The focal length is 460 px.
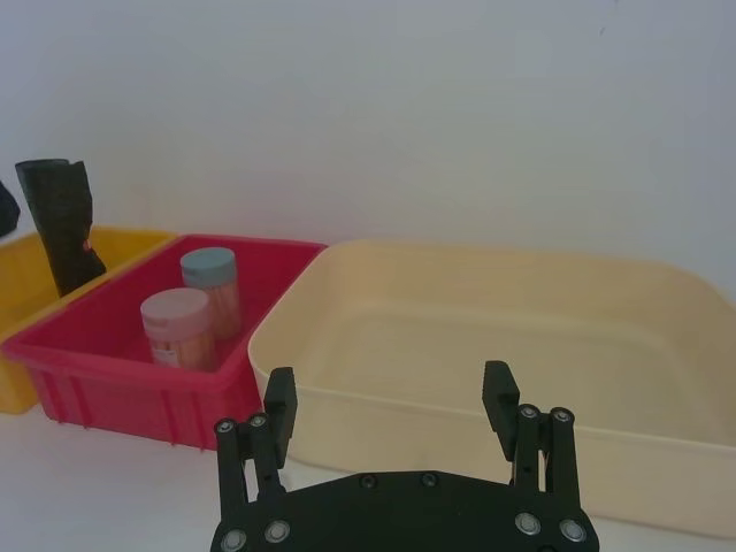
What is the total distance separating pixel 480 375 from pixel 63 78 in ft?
1.932

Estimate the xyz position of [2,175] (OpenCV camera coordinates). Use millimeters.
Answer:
(-509, -139, 625)

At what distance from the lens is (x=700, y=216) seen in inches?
18.57

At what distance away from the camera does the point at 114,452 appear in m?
0.322

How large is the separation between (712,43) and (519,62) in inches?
6.64

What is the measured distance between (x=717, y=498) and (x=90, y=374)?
1.253ft

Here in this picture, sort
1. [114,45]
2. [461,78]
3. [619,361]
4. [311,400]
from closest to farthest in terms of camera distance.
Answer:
[311,400] < [619,361] < [461,78] < [114,45]

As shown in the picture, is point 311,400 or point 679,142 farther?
point 679,142

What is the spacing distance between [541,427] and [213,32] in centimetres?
51.7

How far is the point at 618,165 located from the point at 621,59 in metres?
0.101

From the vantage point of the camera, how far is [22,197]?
0.629 m

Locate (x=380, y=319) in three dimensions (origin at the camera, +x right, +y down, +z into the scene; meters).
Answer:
(0.013, 0.047, 0.490)

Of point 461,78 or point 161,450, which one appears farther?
point 461,78

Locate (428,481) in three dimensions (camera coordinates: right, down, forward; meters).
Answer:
(0.015, 0.051, 0.112)

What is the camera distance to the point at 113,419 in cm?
33.2

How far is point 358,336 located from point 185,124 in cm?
32.7

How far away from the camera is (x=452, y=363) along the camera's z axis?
0.421 metres

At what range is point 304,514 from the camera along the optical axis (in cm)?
10.4

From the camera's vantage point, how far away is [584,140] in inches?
18.24

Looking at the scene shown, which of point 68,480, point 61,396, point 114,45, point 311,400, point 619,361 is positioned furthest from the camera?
point 114,45

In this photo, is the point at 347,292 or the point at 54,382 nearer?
the point at 54,382

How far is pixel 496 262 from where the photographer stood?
47.6cm

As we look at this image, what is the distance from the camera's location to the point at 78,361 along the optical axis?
306 millimetres
